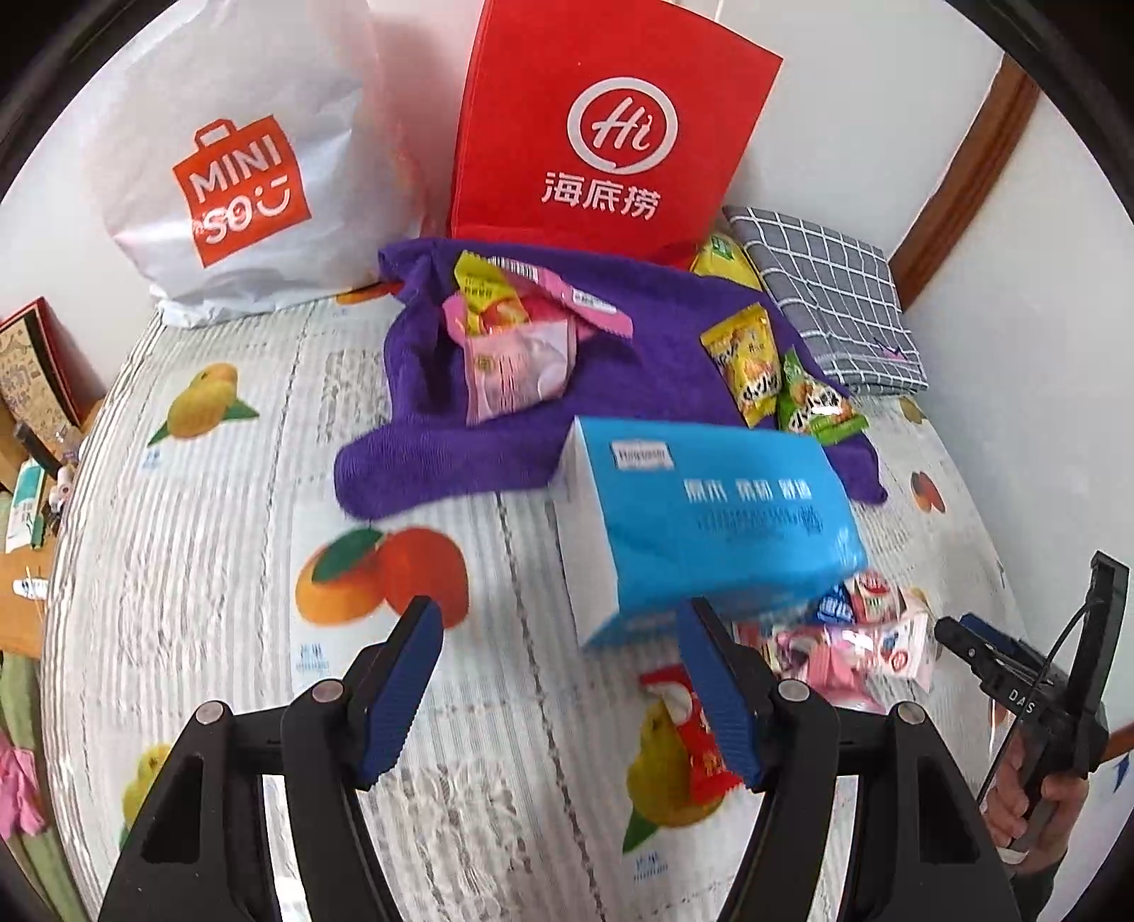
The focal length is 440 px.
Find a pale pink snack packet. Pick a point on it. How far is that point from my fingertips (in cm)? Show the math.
Where the fingertips would meet: at (557, 606), depth ≈ 13.1 cm
Pale pink snack packet: at (517, 369), depth ≈ 22.6 cm
Forward = object depth - fingertip depth = 22.6 - 13.1 = 9.5 cm
Right of the fingertips ≈ -2.1 cm
Down from the fingertips ≈ -10.0 cm
Distance = √(forward² + right² + down²) = √(9.5² + (-2.1)² + (-10.0)²) = 14.0 cm
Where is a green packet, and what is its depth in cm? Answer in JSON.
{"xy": [809, 405], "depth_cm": 27.2}
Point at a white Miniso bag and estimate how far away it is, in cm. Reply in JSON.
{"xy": [266, 213], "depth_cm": 19.1}
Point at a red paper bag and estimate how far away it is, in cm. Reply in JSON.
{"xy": [608, 123], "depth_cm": 22.8}
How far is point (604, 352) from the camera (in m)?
0.304
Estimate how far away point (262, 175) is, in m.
0.171
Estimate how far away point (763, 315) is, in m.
0.274
